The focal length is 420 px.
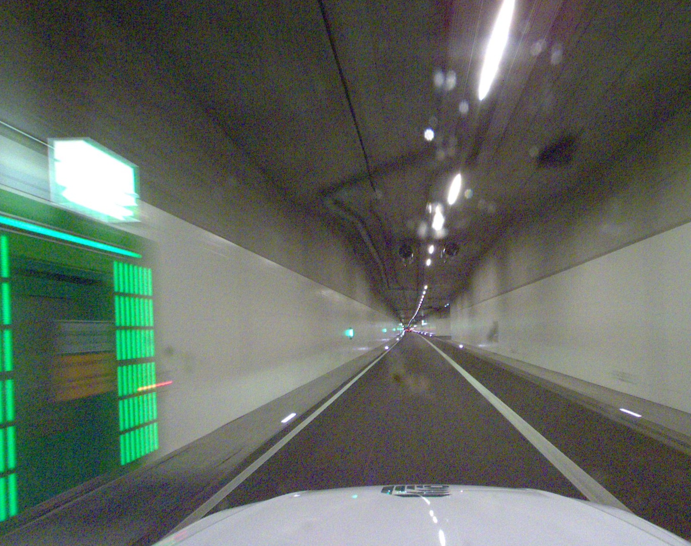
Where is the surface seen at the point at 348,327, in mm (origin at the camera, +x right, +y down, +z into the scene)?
(244, 2518, 19190)

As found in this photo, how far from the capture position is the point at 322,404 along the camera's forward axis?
8.34 metres

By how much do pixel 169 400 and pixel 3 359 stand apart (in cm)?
214

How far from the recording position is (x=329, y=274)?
16.0 m

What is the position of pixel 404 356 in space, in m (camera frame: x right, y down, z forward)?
(3.15, 4.29, 20.96)

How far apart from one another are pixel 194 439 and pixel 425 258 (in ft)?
75.1

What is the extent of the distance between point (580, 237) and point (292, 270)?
7.50 meters

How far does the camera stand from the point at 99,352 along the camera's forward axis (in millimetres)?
4584

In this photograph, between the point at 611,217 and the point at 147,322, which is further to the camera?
the point at 611,217

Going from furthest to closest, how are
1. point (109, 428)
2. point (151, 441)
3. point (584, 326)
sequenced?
point (584, 326) → point (151, 441) → point (109, 428)

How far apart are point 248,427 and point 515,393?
558cm

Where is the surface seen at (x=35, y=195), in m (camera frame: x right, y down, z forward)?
(-2.55, -0.61, 4.08)

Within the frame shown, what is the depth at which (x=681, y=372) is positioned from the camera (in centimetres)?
596

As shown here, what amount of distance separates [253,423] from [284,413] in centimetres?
82

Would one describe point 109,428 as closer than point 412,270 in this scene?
Yes

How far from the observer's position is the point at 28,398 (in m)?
3.73

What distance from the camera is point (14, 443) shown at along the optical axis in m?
3.51

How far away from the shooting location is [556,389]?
338 inches

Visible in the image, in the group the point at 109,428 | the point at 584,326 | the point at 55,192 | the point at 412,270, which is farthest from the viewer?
the point at 412,270

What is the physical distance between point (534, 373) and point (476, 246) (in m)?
12.8

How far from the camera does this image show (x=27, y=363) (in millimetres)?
3774

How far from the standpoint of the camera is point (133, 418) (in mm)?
4781

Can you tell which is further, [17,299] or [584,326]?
[584,326]
